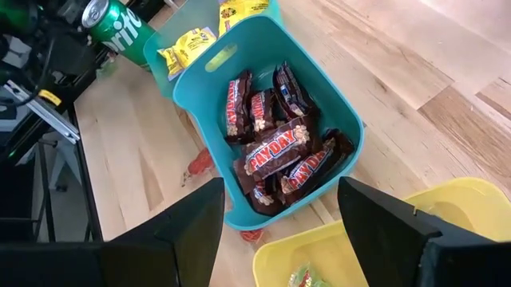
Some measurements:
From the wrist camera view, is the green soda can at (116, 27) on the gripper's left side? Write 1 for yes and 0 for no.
1
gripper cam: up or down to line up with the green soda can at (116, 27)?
up
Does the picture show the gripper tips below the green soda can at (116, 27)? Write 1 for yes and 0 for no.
1
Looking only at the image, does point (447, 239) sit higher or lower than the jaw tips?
lower
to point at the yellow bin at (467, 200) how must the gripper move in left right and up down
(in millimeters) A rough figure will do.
right: 136 millimeters and down: 46 millimeters
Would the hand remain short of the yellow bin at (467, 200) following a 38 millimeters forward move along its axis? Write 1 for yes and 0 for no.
1
